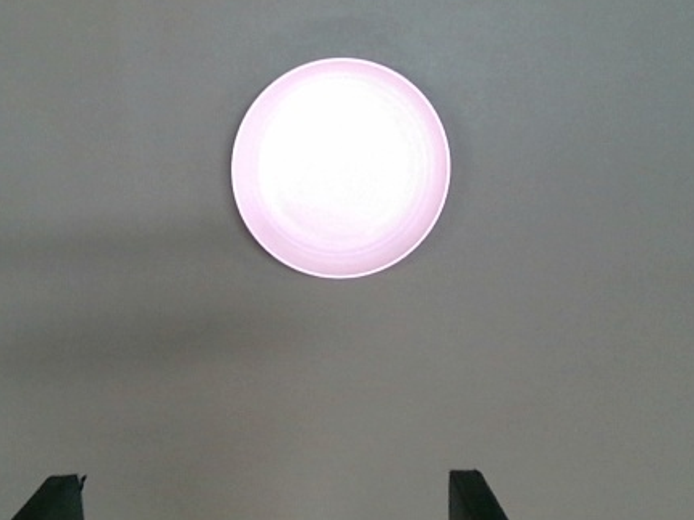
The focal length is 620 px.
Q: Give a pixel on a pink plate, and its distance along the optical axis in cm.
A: [339, 166], 57.3 cm
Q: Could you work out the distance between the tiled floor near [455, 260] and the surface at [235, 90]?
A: There isn't a tiled floor in this view.
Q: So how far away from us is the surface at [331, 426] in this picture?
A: 63.4 cm.
